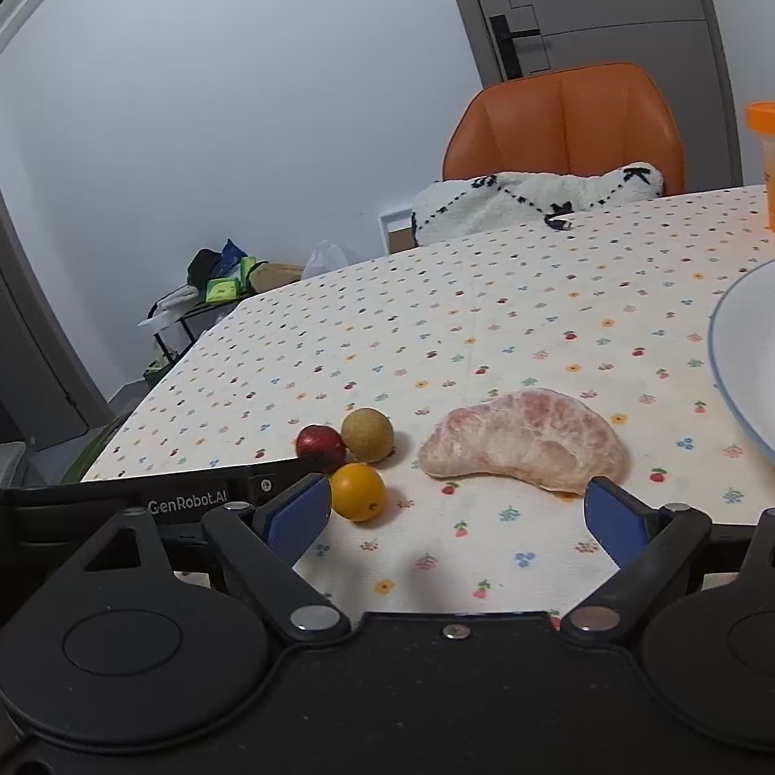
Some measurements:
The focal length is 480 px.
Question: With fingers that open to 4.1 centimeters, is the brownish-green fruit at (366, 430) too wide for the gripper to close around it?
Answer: no

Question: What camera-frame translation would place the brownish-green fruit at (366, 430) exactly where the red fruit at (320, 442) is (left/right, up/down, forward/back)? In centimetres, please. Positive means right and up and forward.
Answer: (-2.1, -0.5, -0.5)

